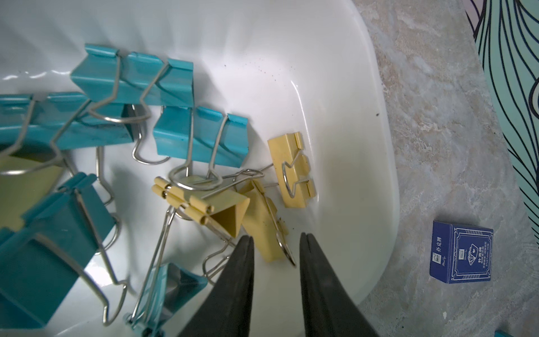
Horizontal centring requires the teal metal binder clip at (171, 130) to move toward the right.
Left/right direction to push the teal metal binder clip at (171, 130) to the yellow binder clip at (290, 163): right.
